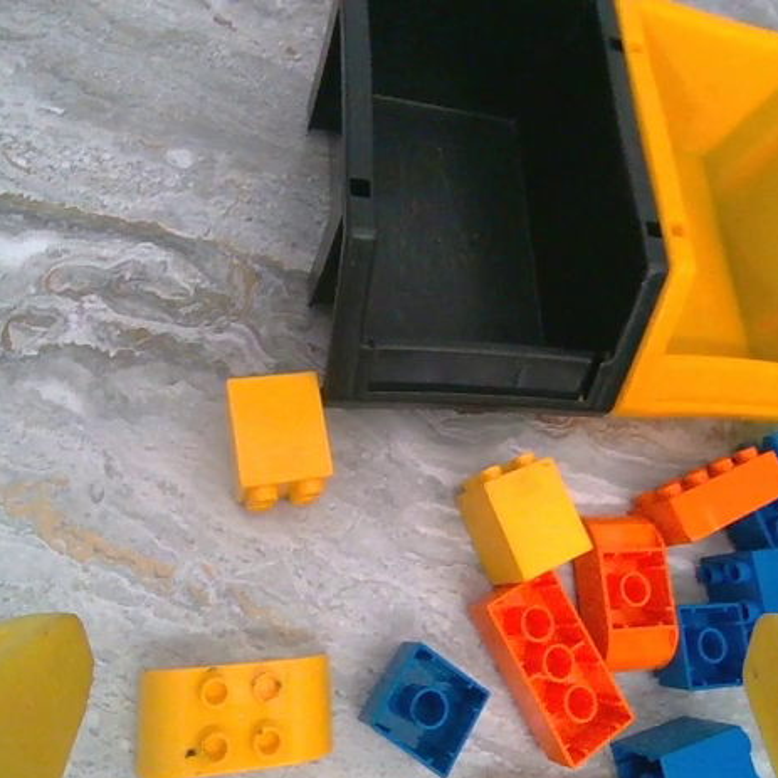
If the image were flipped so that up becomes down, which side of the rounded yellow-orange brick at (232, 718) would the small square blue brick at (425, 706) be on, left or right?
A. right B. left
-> A
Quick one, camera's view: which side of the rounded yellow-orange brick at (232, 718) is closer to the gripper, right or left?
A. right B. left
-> A
